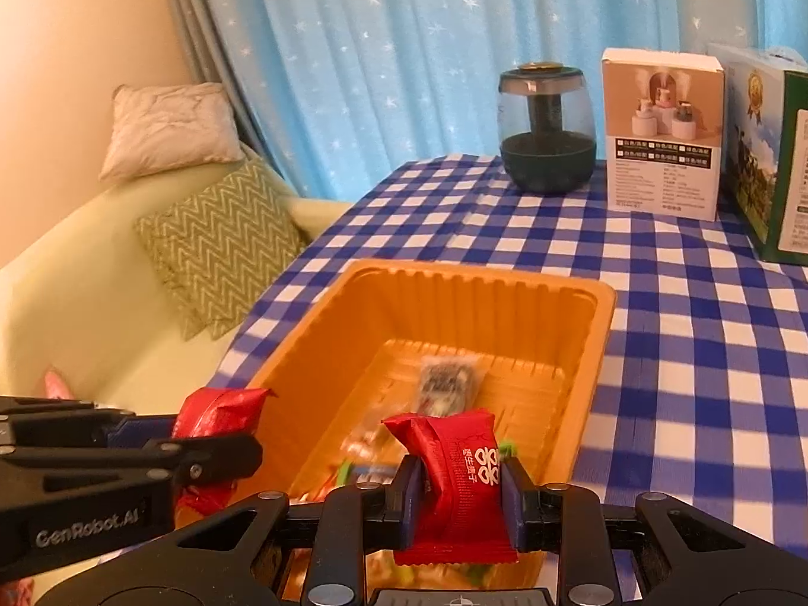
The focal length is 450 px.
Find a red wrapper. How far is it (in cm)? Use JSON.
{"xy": [460, 527], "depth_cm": 12.7}
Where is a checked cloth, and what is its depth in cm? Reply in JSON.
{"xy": [769, 396], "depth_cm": 26.7}
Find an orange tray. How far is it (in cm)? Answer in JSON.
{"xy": [535, 332], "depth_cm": 31.9}
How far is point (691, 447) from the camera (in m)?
0.26
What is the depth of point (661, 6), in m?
0.51
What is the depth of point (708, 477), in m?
0.24
